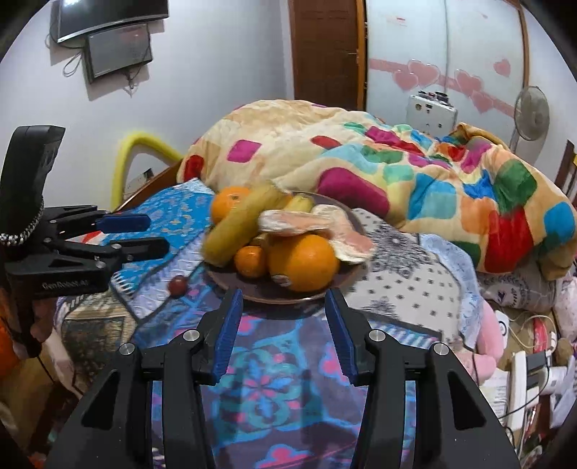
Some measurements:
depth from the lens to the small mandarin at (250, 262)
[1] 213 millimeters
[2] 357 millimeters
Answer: 1
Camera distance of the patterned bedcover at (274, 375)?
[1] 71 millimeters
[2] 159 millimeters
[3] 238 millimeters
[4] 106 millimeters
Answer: 2
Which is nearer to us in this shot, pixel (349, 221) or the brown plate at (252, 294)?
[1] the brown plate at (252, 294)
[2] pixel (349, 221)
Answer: 1
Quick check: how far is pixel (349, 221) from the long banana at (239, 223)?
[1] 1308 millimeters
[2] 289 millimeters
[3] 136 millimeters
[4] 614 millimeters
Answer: 3
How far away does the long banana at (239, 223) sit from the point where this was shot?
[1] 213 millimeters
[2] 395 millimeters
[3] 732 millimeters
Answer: 1
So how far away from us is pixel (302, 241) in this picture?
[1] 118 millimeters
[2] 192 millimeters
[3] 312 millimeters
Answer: 2
